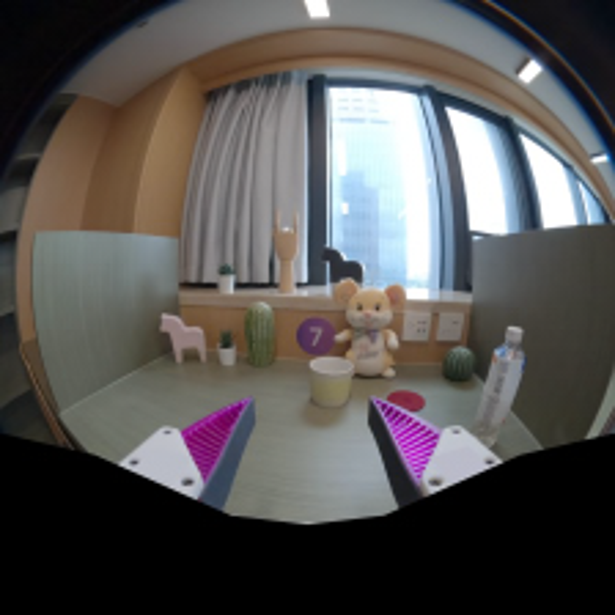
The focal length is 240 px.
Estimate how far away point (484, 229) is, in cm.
112.9
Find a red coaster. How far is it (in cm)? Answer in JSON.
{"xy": [407, 399], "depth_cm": 48.2}
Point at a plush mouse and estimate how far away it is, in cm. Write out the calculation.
Pixel: (369, 311)
Endpoints: (358, 371), (370, 290)
Size in pixels = sqrt((370 - 358)^2 + (371 - 290)^2) = 82 px
True size ≈ 21.3 cm
Distance from the camera = focal length * true size / size in pixels = 240 * 21.3 / 82 = 62.3 cm
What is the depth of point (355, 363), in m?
0.605
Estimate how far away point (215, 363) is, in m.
0.679
